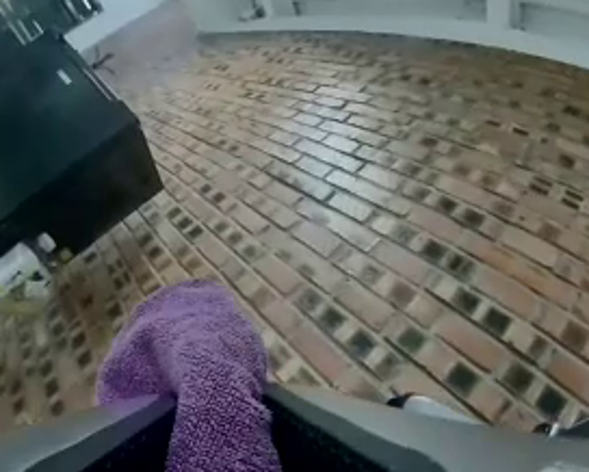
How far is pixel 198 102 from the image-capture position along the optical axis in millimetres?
1465

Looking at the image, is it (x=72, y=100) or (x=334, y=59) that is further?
(x=334, y=59)

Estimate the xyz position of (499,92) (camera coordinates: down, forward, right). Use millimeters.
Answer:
(-437, 953, 668)

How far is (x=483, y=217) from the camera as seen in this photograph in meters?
0.693

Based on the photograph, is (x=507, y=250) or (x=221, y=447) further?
(x=507, y=250)

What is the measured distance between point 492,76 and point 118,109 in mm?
1163

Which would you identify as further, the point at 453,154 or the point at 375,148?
the point at 375,148

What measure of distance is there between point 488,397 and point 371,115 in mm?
835

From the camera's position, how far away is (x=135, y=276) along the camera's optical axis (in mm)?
816

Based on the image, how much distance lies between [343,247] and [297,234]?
115mm

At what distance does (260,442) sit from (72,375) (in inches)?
31.83

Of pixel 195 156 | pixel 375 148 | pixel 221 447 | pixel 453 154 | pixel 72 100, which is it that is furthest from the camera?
pixel 195 156

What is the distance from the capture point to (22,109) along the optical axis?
515 millimetres

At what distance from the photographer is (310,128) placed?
3.472 ft

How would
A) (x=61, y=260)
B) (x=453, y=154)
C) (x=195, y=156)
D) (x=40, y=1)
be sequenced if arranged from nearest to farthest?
(x=61, y=260), (x=453, y=154), (x=195, y=156), (x=40, y=1)

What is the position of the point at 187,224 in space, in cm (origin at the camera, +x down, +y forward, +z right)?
(-3.3, 90.6, -30.7)

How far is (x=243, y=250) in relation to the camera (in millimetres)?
793

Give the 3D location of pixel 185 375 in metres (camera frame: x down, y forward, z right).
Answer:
(0.045, 0.095, -0.033)

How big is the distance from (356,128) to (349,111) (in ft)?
0.360

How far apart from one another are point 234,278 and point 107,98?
0.494 m

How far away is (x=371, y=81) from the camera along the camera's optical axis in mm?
1166

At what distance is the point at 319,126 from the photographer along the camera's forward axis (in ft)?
3.459

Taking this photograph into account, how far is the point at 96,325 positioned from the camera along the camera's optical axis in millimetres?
725
